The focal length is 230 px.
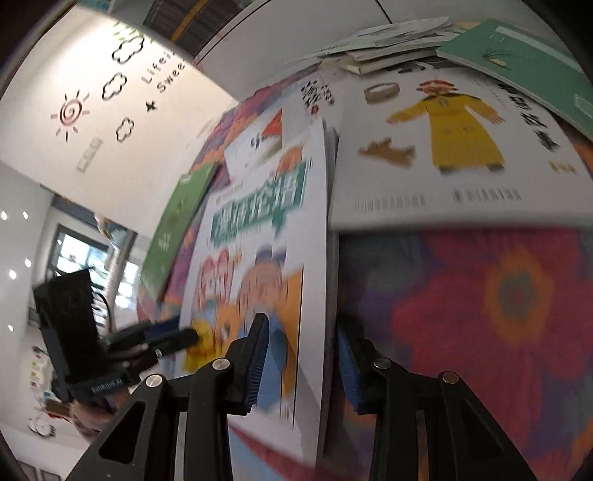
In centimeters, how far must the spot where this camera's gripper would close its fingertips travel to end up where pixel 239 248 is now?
7.8

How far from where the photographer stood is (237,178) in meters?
0.240

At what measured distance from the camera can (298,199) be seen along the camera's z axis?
0.462ft

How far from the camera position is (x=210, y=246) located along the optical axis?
206mm

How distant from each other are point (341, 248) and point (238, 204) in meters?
0.109

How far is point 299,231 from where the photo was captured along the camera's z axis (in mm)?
133

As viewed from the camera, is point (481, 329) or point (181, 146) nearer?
point (481, 329)

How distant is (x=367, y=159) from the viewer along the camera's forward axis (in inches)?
4.79

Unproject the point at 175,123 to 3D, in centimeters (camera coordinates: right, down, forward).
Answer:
(-89.9, -100.5, 125.5)

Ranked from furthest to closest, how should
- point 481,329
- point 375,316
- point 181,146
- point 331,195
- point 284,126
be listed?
point 181,146 > point 284,126 > point 331,195 > point 375,316 > point 481,329

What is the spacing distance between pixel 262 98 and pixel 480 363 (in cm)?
43.8

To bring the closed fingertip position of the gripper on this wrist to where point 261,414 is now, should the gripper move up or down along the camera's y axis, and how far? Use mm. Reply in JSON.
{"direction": "down", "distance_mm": 56}

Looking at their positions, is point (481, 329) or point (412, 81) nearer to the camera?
point (481, 329)

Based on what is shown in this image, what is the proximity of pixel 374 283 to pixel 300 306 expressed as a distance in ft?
0.132

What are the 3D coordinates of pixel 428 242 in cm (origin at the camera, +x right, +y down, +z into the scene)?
(6.5, -1.0, 10.1)

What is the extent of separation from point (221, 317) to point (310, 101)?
8.88 inches

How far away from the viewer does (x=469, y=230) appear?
8.8 centimetres

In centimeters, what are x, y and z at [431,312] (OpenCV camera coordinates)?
(6.0, 2.3, 8.9)

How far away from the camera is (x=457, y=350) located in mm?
76

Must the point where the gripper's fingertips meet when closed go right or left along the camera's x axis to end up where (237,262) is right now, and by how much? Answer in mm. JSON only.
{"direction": "left", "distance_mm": 48}

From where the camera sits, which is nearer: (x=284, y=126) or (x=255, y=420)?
(x=255, y=420)

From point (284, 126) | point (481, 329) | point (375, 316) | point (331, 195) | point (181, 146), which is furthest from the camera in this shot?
point (181, 146)

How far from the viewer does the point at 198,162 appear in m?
0.388

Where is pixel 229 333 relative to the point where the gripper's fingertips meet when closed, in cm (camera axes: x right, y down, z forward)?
(-5.1, 1.5, 2.4)

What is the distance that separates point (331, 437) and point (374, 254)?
0.333 ft

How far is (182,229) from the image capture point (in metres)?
0.287

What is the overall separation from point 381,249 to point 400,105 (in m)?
0.108
